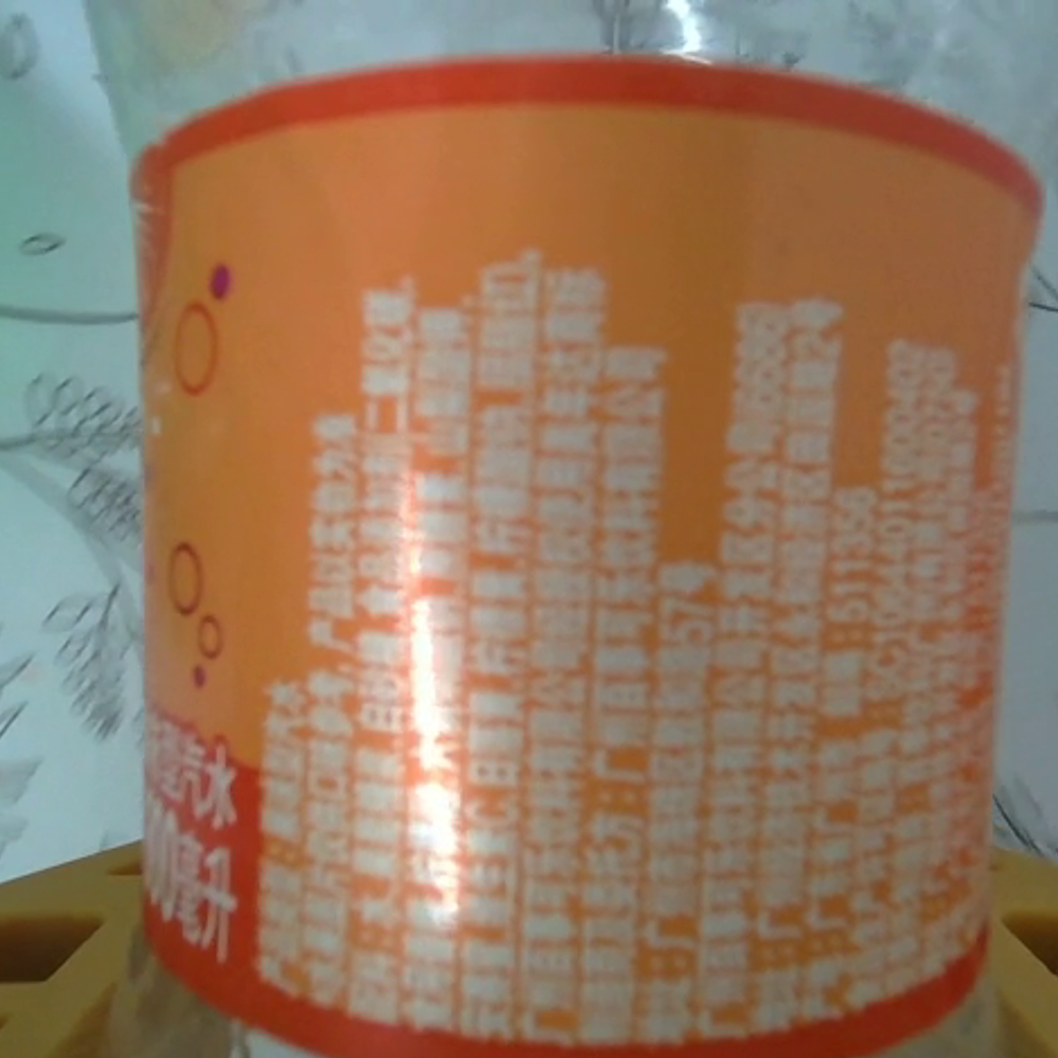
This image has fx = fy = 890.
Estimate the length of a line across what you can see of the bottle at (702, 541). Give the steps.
Physical span ~ 5.6 cm
Edges: (147, 541), (1004, 541)
Apparent span = 1004 - 147 = 857 px
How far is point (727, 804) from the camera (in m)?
0.048
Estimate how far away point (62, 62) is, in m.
0.102
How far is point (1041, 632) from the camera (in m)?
0.125
